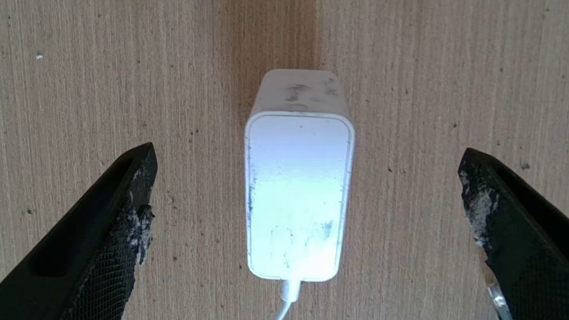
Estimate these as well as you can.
Point <38, 118> is how far from point <231, 296>? Report lengths in centimetres. A rough figure will do. Just the number. Answer: 12
what depth is point <231, 296> at
Report lengths in centimetres. A rough figure will do. Just the number. Answer: 18
So how far is point <90, 307> from point <511, 84>? Report lengths in centimetres. A rough figure will do. Just the number. Answer: 17
Checking: how far is point <511, 84> from my camera right now? Report lengths in centimetres. A rough figure will do. Just the number. Answer: 16
What's the camera's distance to point <85, 133>? Report lengths in centimetres. A rough figure will do. Just the number. Answer: 17
What's the distance to point <326, 36> from the camera position? Report lengths in centimetres. A rough figure will do. Just the number. Answer: 16
